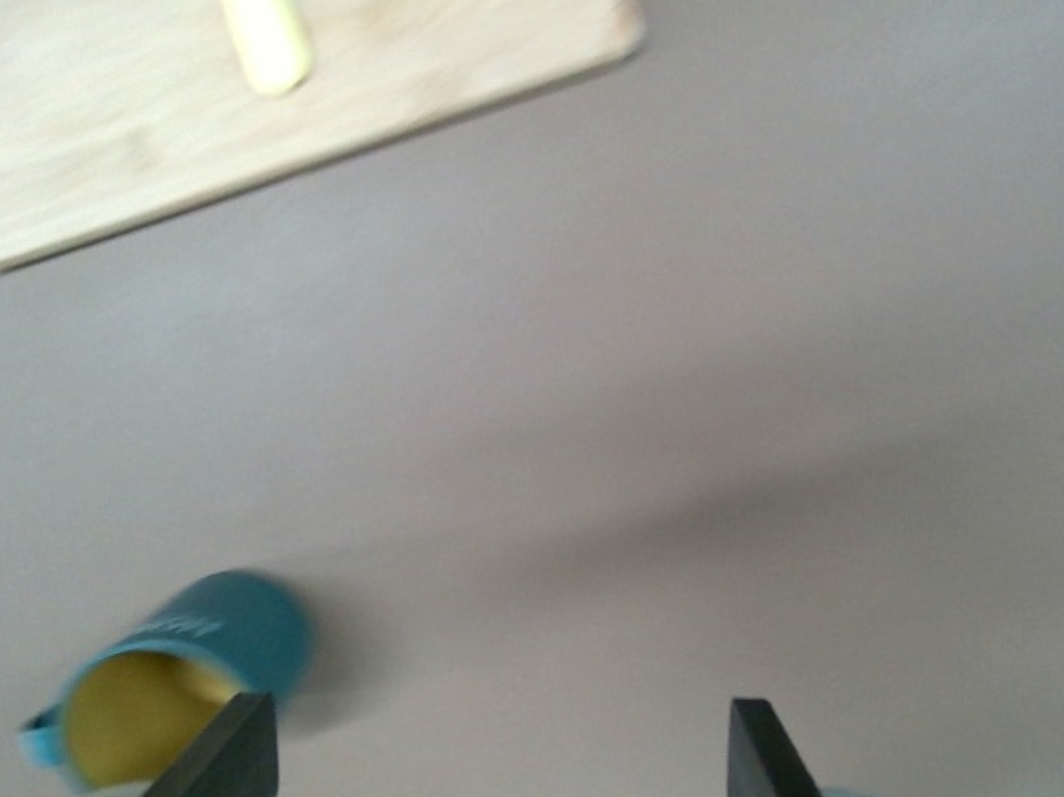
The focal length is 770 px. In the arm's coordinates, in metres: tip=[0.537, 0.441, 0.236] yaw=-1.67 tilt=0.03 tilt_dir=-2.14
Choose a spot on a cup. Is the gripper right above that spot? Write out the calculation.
Cup: at (232, 634)
Where the gripper would land: (524, 488)
Gap right in the image ≈ -0.131 m
Gap up in the image ≈ -0.051 m
Image right, in the arm's axes = (cos(yaw), sin(yaw)) = (cos(-1.67), sin(-1.67)) = (-0.099, -0.995)
Image up, in the arm's axes = (-sin(yaw), cos(yaw)) = (0.995, -0.099)
Move = gap right * image right + gap up * image up = -0.131 * (-0.099, -0.995) + (-0.051) * (0.995, -0.099) = (-0.038, 0.135) m
New position = tip + move = (0.537, 0.441) + (-0.038, 0.135) = (0.499, 0.576) m
Length of the move = sqrt((-0.038)^2 + 0.135^2) = 0.140 m
Lined up (within 0.02 m)? 0.140 >= 0.02, so no
